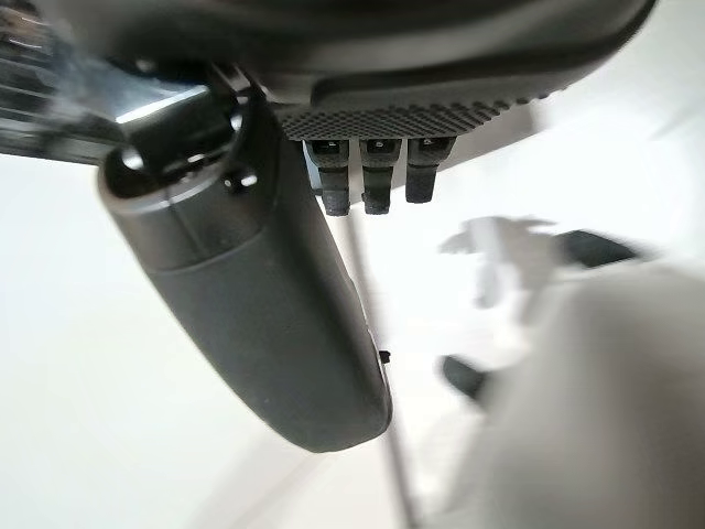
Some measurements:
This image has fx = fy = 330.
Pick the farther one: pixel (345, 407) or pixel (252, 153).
Pixel (345, 407).

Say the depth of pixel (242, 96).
Approx. 5.4 cm.

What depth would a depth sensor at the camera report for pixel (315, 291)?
Approx. 6.5 cm.

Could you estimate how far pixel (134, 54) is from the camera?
Approx. 4.6 cm.

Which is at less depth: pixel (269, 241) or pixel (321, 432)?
Pixel (269, 241).

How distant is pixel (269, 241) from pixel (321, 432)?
Approx. 5.6 cm.

